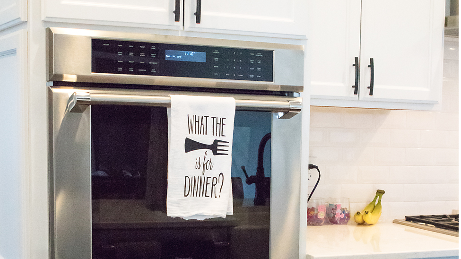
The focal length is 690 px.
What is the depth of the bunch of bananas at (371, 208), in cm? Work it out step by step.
Edges: (384, 191), (356, 222)
Real size ≈ 18.3 cm
Size in pixels = √((384 − 356)² + (222 − 191)²) = 42 px
Distance = focal length × real size ÷ size in pixels = 690 × 18.3 ÷ 42 = 300.6 cm
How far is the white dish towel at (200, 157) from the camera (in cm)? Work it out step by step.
Edges: (201, 95), (199, 220)
Real size ≈ 36.2 cm
Size in pixels = √((201 − 199)² + (220 − 95)²) = 125 px
Distance = focal length × real size ÷ size in pixels = 690 × 36.2 ÷ 125 = 199.8 cm
